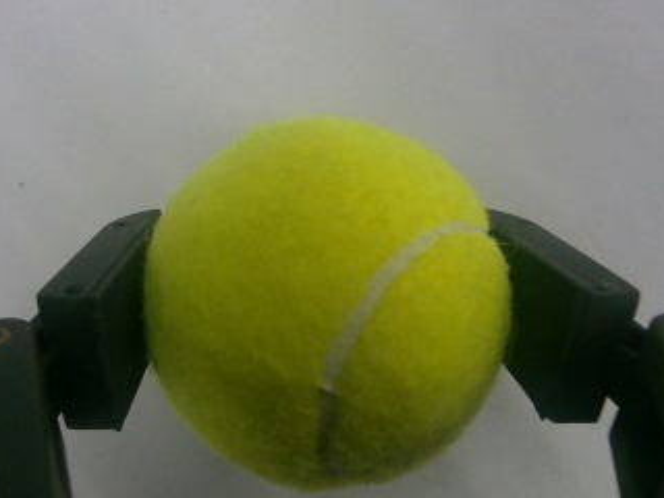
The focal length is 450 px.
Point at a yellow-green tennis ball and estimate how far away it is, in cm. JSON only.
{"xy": [328, 287], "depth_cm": 6.1}
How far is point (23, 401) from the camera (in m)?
0.057
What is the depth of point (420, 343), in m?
0.062
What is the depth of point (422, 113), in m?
0.118
